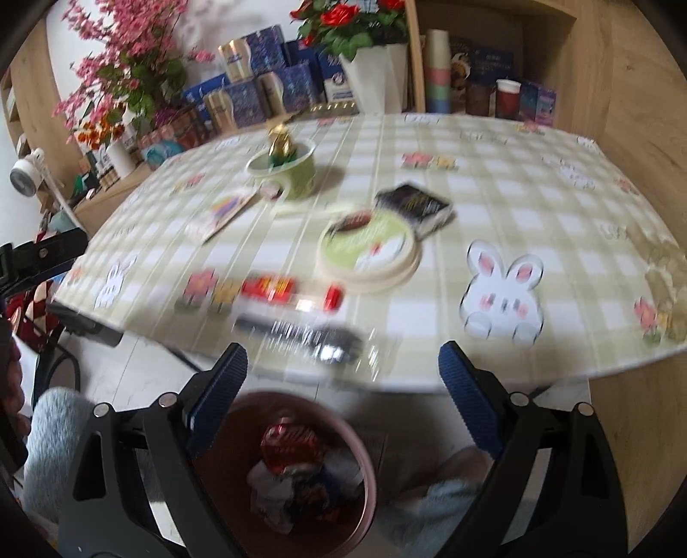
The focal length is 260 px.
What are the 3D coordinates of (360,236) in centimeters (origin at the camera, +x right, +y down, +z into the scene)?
(1.3, -3.3, 22.1)

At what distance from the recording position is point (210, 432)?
68mm

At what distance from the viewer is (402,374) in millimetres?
158

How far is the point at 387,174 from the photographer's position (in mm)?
319

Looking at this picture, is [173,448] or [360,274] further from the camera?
[360,274]

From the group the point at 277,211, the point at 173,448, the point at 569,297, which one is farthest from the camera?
the point at 277,211

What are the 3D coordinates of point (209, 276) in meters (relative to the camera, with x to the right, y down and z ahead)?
(-0.138, 0.001, 0.247)

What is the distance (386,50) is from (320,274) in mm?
543

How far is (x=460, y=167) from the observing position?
1.020 ft

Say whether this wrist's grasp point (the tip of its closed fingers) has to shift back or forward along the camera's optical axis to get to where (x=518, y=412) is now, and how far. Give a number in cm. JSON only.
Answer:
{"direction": "back", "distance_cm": 7.0}

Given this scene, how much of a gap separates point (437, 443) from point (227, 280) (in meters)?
0.57

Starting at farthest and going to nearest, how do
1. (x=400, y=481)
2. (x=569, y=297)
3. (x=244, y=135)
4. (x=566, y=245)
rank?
(x=244, y=135), (x=400, y=481), (x=566, y=245), (x=569, y=297)

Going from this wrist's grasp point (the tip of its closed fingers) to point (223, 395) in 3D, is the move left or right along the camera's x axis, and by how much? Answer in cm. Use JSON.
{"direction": "left", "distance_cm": 4.5}

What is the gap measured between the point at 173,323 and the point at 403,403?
1.810 ft

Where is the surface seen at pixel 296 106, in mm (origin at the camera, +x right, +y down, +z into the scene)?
(-159, -559, 736)

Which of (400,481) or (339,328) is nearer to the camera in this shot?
(339,328)

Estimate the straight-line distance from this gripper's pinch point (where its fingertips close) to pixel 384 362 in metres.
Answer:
0.05

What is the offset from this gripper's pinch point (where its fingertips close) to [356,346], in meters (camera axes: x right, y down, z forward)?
(0.007, 0.012, 0.048)

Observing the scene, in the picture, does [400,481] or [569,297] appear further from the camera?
[400,481]

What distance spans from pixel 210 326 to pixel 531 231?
320 millimetres

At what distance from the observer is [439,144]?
365 millimetres

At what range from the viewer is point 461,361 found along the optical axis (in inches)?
3.52

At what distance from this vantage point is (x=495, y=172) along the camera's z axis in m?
0.30

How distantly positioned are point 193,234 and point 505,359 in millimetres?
361

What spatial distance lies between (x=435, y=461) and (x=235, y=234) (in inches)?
24.19

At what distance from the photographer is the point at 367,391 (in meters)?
0.16

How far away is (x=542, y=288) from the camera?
0.18 meters
